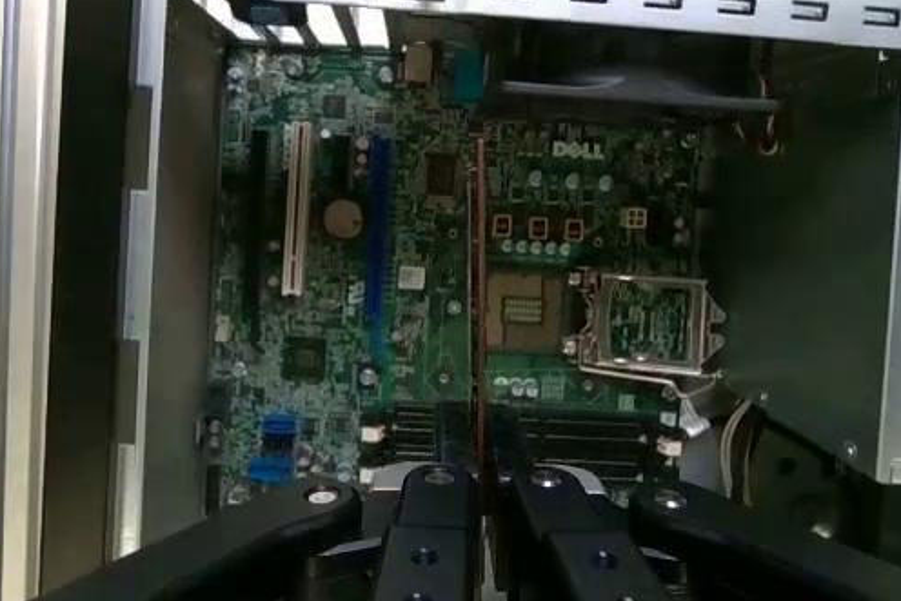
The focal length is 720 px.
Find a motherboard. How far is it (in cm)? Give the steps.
Position in the image: (346, 327)
Endpoints: (212, 270), (679, 291)
Size in the image = √((679 − 212)² + (291 − 270)²) = 467 px
Physical size ≈ 23.9 cm
Distance = focal length × physical size ÷ size in the image = 720 × 23.9 ÷ 467 = 36.8 cm
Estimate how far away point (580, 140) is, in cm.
36.8
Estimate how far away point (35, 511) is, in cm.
37.9
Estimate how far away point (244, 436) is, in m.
0.367
